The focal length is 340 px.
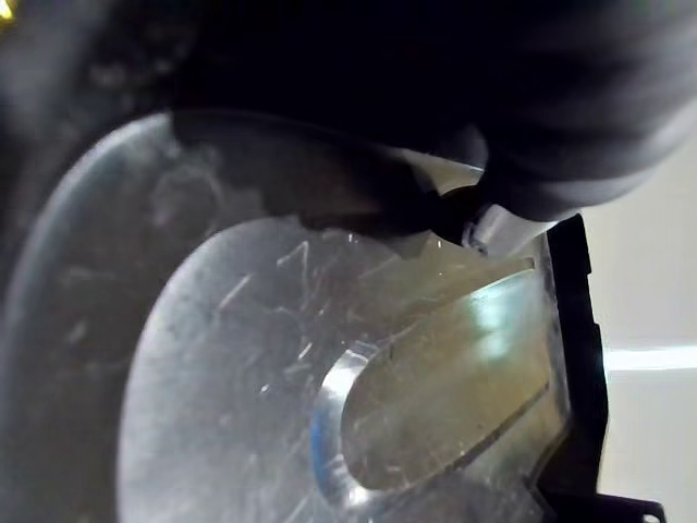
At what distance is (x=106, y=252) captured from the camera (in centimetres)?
6.5

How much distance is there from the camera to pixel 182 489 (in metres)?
0.069

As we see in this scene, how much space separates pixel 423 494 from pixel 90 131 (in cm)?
14.1

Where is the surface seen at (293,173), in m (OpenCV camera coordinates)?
(-0.016, -0.028, 0.089)

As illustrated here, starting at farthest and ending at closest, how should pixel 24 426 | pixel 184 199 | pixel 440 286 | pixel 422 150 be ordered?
pixel 440 286
pixel 422 150
pixel 184 199
pixel 24 426

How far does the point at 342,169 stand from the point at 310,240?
0.023 m

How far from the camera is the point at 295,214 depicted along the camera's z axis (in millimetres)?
90

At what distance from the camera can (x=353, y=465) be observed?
0.100m

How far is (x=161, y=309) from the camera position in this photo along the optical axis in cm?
7.0

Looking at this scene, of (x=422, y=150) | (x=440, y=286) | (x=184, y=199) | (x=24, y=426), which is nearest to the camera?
(x=24, y=426)

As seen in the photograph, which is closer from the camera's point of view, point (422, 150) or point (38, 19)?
point (38, 19)

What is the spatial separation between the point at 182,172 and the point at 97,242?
0.022 metres

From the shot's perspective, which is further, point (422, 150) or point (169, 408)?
point (422, 150)

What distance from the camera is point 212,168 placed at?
7.8 centimetres

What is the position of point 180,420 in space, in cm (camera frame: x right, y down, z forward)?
(-3.6, 2.8, 7.0)

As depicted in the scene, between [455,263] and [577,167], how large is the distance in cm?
6.5

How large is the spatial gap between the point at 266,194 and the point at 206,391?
0.048 metres

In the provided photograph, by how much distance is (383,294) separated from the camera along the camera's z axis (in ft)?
0.351

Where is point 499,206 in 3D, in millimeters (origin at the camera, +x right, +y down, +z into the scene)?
(38, -20, 91)

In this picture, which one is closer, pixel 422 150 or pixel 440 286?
pixel 422 150

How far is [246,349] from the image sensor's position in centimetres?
7.9

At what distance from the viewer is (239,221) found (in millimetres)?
81

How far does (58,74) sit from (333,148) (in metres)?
0.059
